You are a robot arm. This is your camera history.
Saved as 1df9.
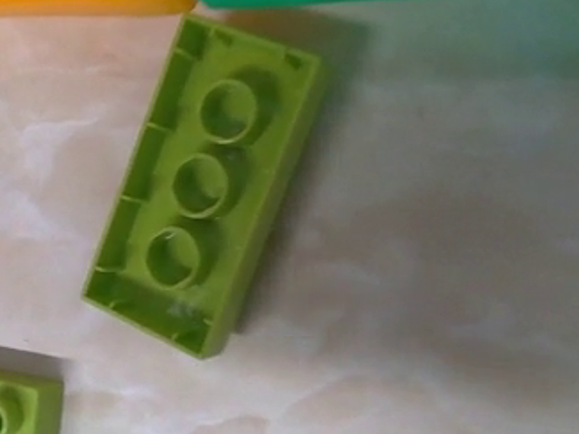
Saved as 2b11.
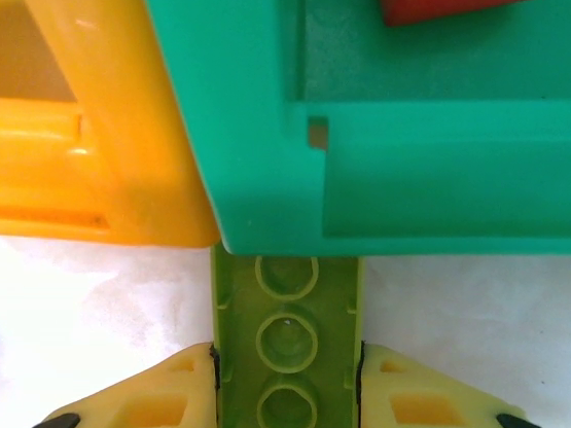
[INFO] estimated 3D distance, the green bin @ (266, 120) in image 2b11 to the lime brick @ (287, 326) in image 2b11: 2.2 inches
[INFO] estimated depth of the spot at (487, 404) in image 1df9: 5.3 inches
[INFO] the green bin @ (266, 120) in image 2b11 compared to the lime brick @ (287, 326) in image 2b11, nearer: the green bin
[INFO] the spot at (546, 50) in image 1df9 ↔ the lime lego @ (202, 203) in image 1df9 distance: 2.9 inches
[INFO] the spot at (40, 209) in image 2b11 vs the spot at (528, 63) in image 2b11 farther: the spot at (528, 63) in image 2b11
